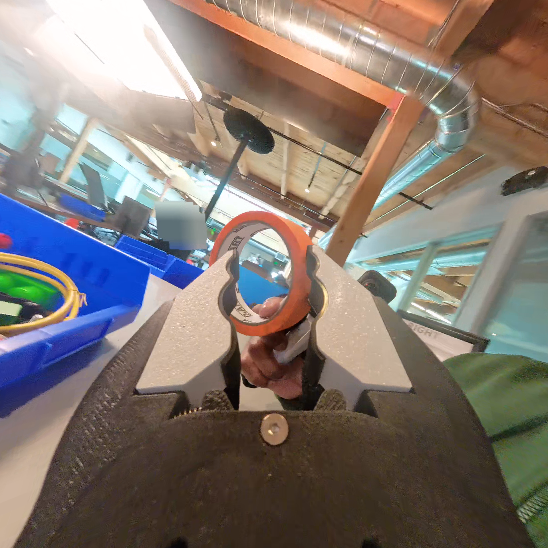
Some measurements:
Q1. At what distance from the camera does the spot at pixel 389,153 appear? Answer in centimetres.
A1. 188.0 cm

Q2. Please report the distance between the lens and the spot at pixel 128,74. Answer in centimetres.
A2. 59.5 cm

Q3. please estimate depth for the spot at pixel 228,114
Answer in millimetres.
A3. 1571 mm

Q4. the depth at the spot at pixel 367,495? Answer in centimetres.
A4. 4.1 cm

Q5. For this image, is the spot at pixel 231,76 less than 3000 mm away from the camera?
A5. yep

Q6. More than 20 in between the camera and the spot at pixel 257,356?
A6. nope

